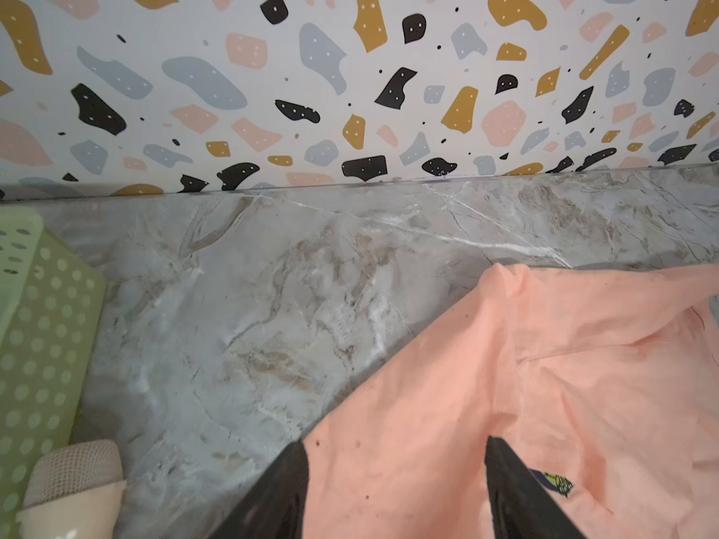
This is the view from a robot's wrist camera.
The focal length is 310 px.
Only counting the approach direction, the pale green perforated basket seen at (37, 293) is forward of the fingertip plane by 5.0 in.
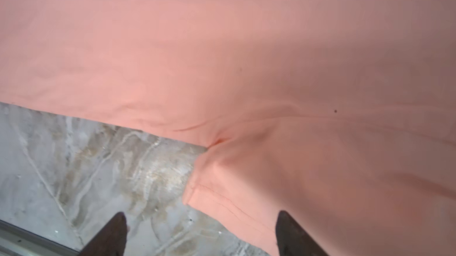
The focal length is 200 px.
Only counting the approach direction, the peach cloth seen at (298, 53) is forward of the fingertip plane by 3.2 in.
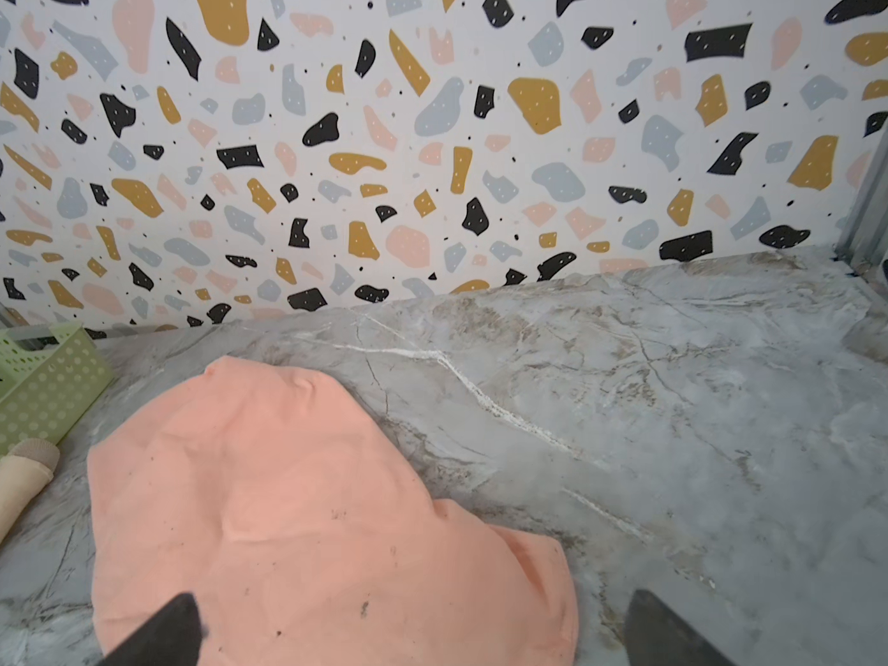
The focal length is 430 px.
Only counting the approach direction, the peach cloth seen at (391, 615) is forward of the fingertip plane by 5.3 in.
